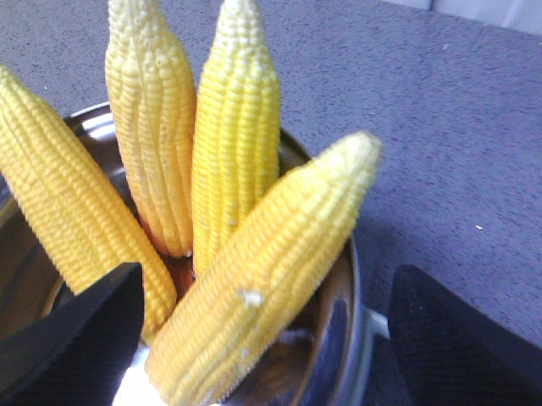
the corn at pixel x=266, y=272 offset from gripper (L/R) ... left by 0.2 cm
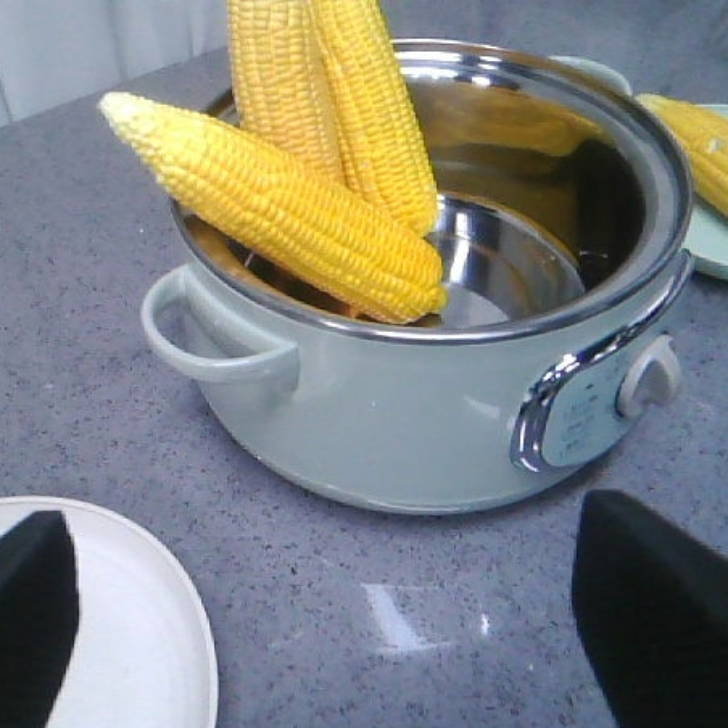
the white plate at pixel x=136, y=704 offset from gripper (L/R) ... left by 7.5 cm
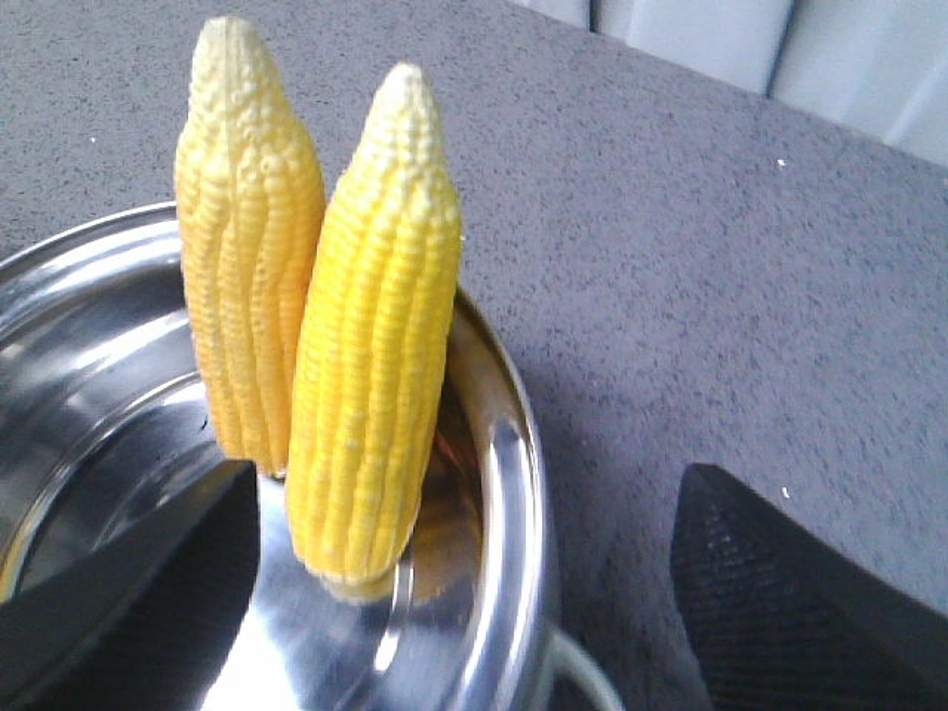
the corn at pixel x=379, y=304 offset from gripper (L/R) ... left by 2.6 cm
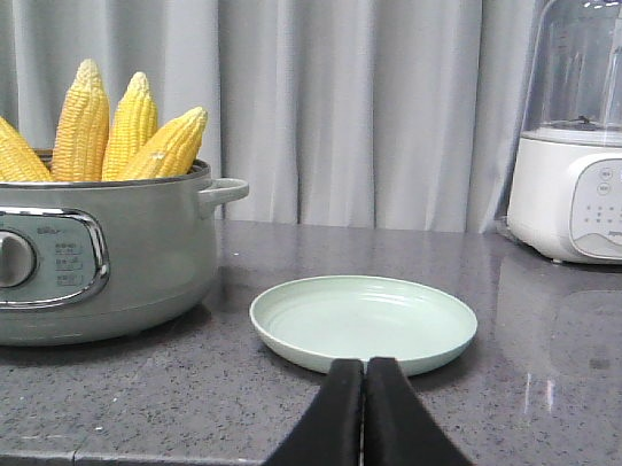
the pot at pixel x=106, y=258 offset from gripper (L/R) ... left by 19.4 cm
